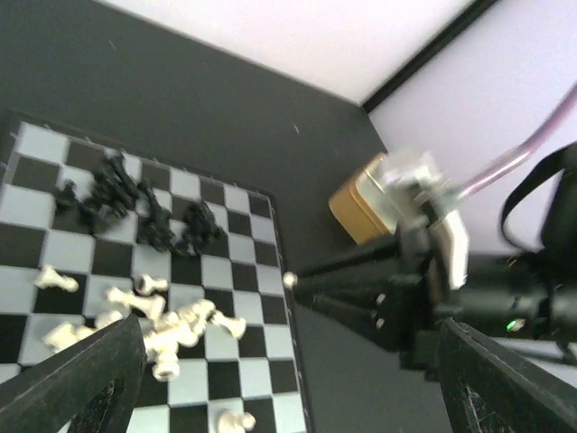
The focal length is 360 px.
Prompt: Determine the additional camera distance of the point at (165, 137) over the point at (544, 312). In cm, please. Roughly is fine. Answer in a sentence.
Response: The distance from the camera to the point at (165, 137) exceeds that to the point at (544, 312) by 20 cm.

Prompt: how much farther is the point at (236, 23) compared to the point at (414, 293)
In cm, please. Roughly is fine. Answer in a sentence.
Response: The depth of the point at (236, 23) exceeds that of the point at (414, 293) by 38 cm.

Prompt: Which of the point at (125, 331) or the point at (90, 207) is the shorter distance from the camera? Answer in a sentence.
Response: Of the point at (125, 331) and the point at (90, 207), the lower depth value goes to the point at (125, 331).

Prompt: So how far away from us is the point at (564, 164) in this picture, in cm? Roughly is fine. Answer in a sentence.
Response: From the lens, the point at (564, 164) is about 18 cm away.

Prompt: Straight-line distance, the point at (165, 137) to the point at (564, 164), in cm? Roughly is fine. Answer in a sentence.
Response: A straight line from the point at (165, 137) to the point at (564, 164) would be 37 cm long.

